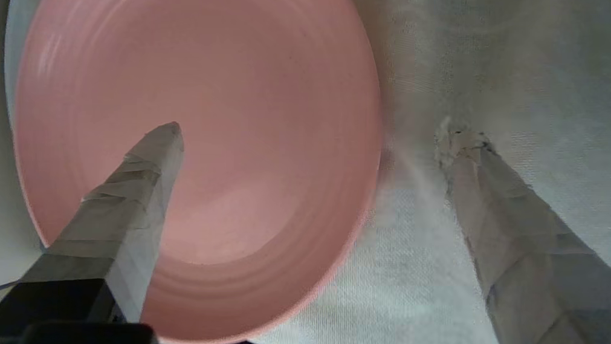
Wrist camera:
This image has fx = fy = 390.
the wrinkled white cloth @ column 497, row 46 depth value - 13.6cm
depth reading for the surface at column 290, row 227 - 16.9cm
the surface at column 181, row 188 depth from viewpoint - 19.0cm
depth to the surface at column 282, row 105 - 16.5cm
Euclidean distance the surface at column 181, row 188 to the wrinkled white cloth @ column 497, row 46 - 14.8cm
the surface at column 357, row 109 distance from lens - 14.5cm
